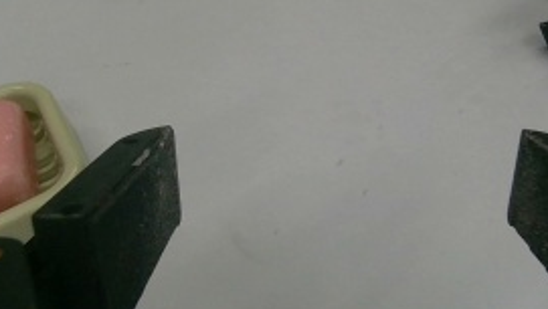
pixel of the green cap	not in the image
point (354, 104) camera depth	26 centimetres
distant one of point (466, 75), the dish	point (466, 75)
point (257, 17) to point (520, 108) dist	19 centimetres
